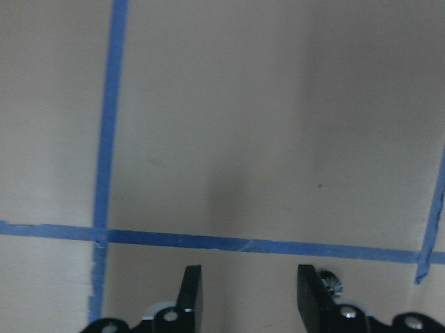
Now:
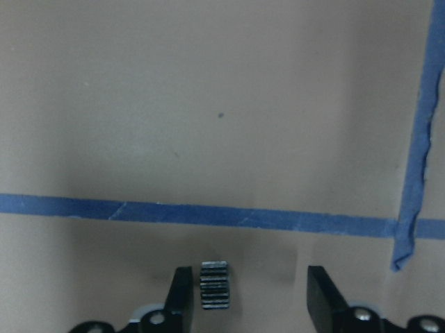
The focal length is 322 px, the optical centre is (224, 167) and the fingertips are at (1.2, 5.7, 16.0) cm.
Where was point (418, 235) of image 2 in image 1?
[432, 262]
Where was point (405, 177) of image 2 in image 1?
[427, 226]
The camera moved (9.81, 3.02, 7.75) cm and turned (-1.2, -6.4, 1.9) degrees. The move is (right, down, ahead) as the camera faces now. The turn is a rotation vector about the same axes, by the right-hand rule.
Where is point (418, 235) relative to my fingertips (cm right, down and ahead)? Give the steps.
Match in image 1: (432, 262)
Lens distortion: small
With the camera's turn undone = (432, 262) rotated by (1.2, 6.4, -1.9) degrees = (489, 254)
Parallax in x = 489 - 418 = 71 px
Pixels from centre = 489 - 224 = 265 px
Depth = (focal length * move right - pixels from centre * move ahead) / parallax = (322 * 9.81 - 265 * 7.75) / 71 = (3158.82 - 2053.75) / 71 = 1105.07 / 71 = 15.6 cm
Right of the camera = (x - centre x) * depth / focal length = (418 - 224) * 15.6 / 322 = 9.4 cm
Down from the camera = (y - centre y) * depth / focal length = (235 - 167) * 15.6 / 322 = 3.3 cm
From the fingertips = (right, down, depth) - fingertips = (9.4, 3.3, 15.6) - (1.2, 5.7, 16.0) = (8.2, -2.4, -0.4) cm
Between the fingers? no
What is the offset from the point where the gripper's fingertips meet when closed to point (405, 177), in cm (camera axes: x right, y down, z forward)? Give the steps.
Match in image 1: (427, 226)
Lens distortion: small
With the camera's turn undone = (427, 226) rotated by (1.2, 6.4, -1.9) degrees = (482, 216)
Parallax in x = 482 - 405 = 77 px
Pixels from centre = 482 - 224 = 258 px
Depth = (focal length * move right - pixels from centre * move ahead) / parallax = (322 * 9.81 - 258 * 7.75) / 77 = (3158.82 - 1999.5) / 77 = 1159.32 / 77 = 15.1 cm
Right of the camera = (x - centre x) * depth / focal length = (405 - 224) * 15.1 / 322 = 8.5 cm
Down from the camera = (y - centre y) * depth / focal length = (177 - 167) * 15.1 / 322 = 0.5 cm
From the fingertips = (right, down, depth) - fingertips = (8.5, 0.5, 15.1) - (1.2, 5.7, 16.0) = (7.3, -5.2, -0.9) cm
Between the fingers? no
